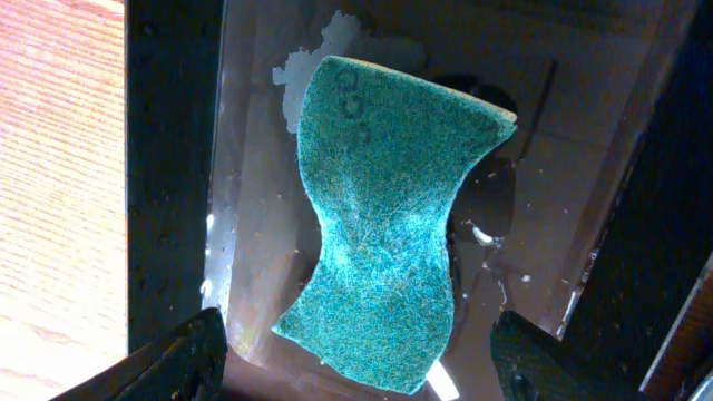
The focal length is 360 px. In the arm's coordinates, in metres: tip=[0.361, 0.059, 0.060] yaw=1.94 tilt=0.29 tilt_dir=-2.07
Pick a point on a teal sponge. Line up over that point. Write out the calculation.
Teal sponge: pixel (383, 212)
Where the gripper would land: (376, 270)
Offset right in the image: about 0.002 m
Offset up in the image: about 0.023 m
Image right, in the arm's axes = (cos(yaw), sin(yaw)) = (cos(1.94), sin(1.94)) = (-0.361, 0.933)
Image up, in the arm's axes = (-sin(yaw), cos(yaw)) = (-0.933, -0.361)
Move = offset right * image right + offset up * image up = 0.002 * (-0.361, 0.933) + 0.023 * (-0.933, -0.361) = (-0.022, -0.006) m
New position = tip + move = (0.361, 0.059) + (-0.022, -0.006) = (0.339, 0.053) m
Distance to move = sqrt((-0.022)^2 + (-0.006)^2) = 0.023 m
Already lined up (within 0.02 m)? 0.023 >= 0.02, so no
